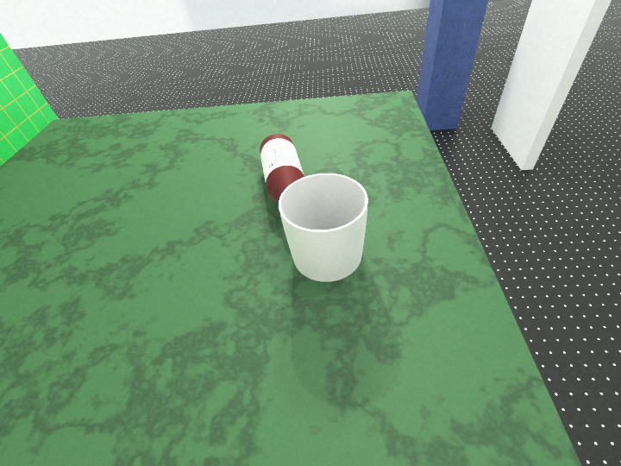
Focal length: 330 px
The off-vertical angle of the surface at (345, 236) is 2°.
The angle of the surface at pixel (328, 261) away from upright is 3°.
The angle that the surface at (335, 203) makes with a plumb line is 3°.
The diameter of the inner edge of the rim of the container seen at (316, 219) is 3.5 inches.
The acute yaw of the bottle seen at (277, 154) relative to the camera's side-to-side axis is 78°.
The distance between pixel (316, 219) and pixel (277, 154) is 4.8 inches.
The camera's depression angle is 46°.
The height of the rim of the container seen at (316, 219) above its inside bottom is 3.1 inches.
